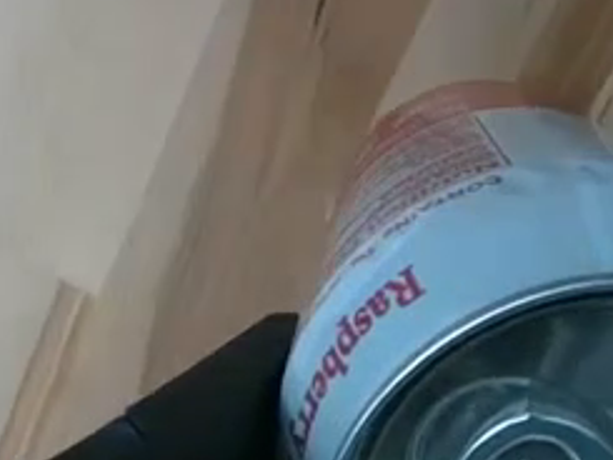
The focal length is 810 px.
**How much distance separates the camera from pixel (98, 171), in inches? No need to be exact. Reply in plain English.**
Close to 8 in.

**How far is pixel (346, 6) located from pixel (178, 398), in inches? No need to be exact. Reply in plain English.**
Around 5 in, point to point.

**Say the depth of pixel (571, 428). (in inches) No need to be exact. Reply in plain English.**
Depth: 3 in.

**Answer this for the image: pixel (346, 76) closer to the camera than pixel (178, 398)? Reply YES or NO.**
NO

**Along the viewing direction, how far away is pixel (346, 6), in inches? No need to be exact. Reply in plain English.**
The camera is 7 in from pixel (346, 6).

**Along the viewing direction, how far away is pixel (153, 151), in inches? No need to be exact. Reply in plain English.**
It's about 8 in away.

